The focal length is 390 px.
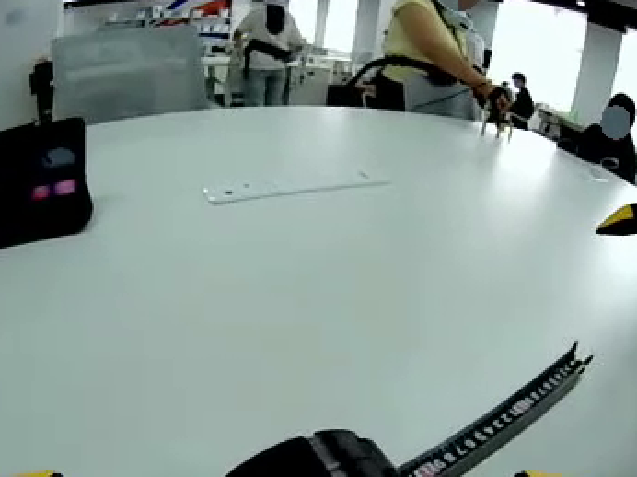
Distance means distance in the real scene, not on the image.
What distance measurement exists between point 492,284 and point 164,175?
0.498 m

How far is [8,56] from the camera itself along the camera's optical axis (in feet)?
10.612

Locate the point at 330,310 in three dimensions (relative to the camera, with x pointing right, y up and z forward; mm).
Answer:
(11, -62, 336)

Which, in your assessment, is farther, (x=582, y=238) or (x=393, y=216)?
(x=582, y=238)

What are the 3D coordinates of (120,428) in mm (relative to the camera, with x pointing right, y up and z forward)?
(-127, -117, 203)

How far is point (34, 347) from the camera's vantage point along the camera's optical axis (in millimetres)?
246

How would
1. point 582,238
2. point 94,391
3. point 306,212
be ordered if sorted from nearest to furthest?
point 94,391 < point 306,212 < point 582,238

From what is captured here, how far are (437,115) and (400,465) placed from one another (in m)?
1.570

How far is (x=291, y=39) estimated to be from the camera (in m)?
2.776

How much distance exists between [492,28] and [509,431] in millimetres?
6778

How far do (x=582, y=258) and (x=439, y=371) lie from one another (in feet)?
1.387

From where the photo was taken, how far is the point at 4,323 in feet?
0.856

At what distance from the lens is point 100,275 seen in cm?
34.0

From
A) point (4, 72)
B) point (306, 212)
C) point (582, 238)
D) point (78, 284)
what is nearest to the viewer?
point (78, 284)

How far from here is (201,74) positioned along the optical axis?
3.595ft

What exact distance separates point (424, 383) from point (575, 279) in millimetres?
349

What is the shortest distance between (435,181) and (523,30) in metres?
5.945

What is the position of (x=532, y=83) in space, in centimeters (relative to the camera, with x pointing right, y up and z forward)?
(320.4, 244.8, 492.0)

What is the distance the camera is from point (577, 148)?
1.697 meters

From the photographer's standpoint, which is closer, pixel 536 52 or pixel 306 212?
pixel 306 212

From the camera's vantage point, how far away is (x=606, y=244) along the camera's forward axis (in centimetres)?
61.9

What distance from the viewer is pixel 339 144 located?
840mm
